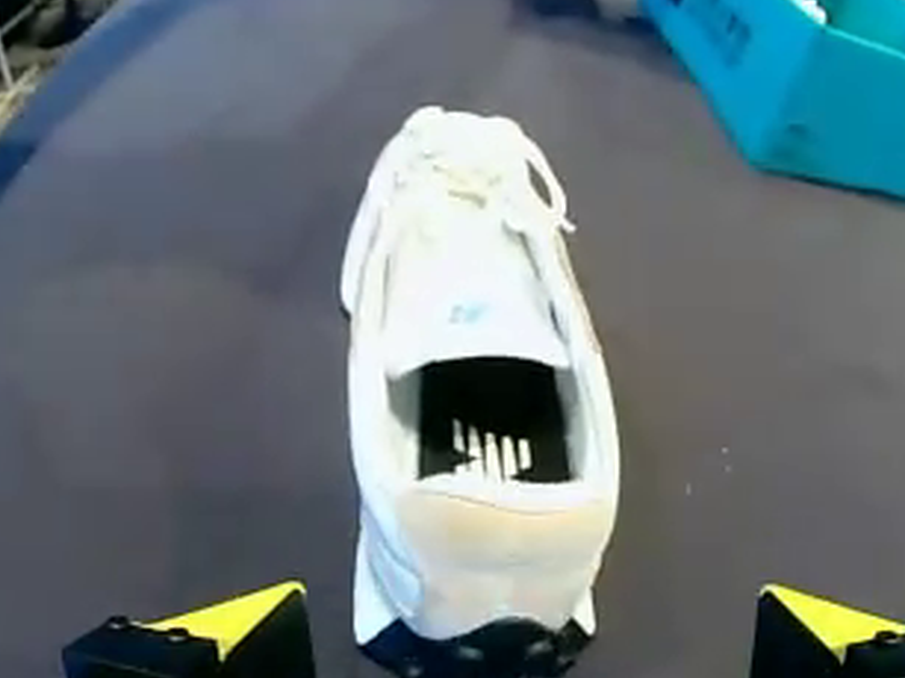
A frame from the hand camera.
The real-world width of the white sneaker at x=484, y=440 is close to 0.084 metres.
The camera sees the white sneaker at x=484, y=440 at a depth of 0.235 metres.
From the viewpoint of this photo, the tongue is 0.210 metres away.
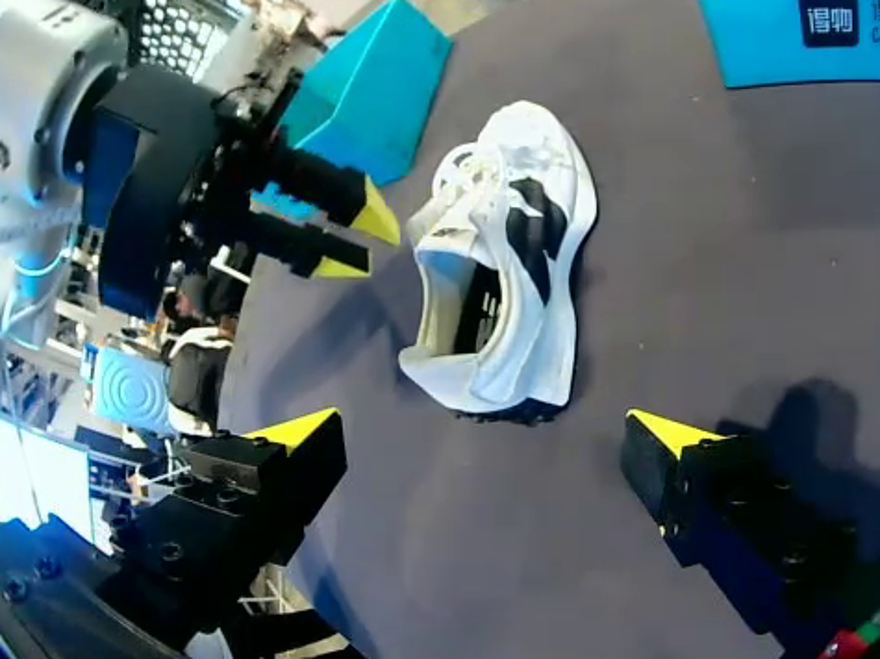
The real-world width of the shoe at x=502, y=226 is close to 0.119 metres.
The camera sees the teal box at x=358, y=111 at a depth of 0.453 metres.
From the viewpoint of this photo, the shoe at x=502, y=226 is 0.255 metres away.
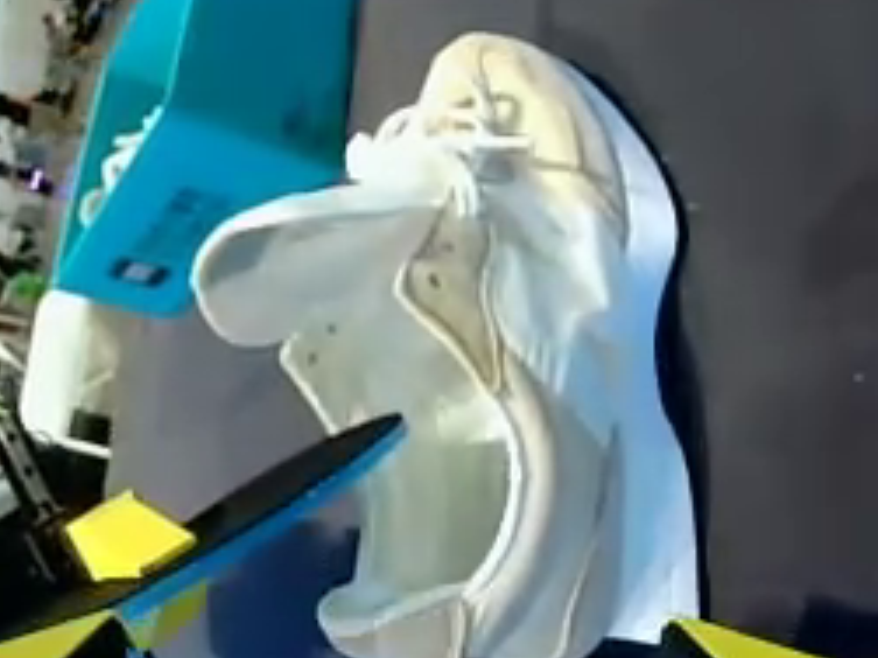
The camera sees the white tongue at a depth of 0.221 metres.
From the viewpoint of this photo, the shoe at x=466, y=288 is 0.220 metres away.
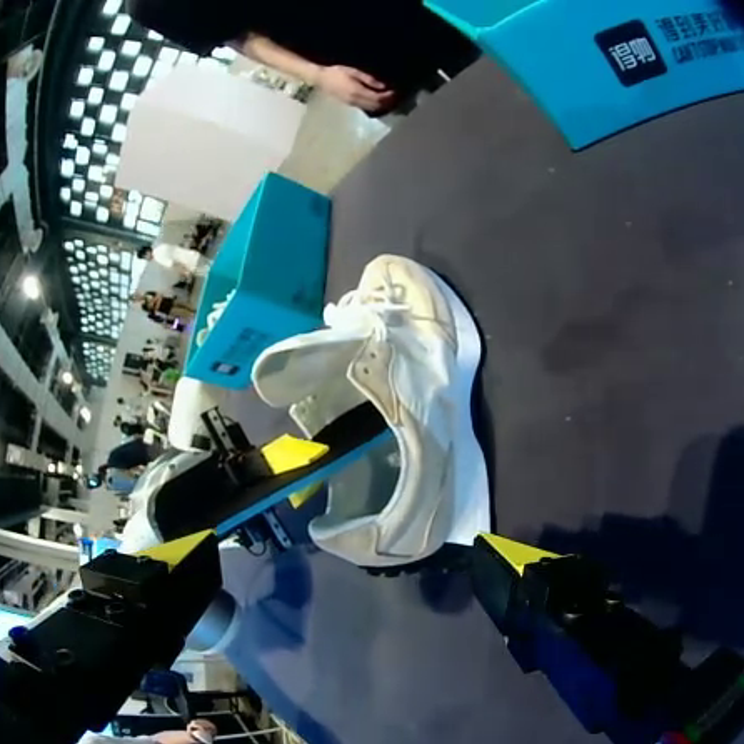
The camera sees the white shoe at x=396, y=346 at a depth of 0.238 metres.
From the viewpoint of this photo, the white tongue is 0.224 metres away.
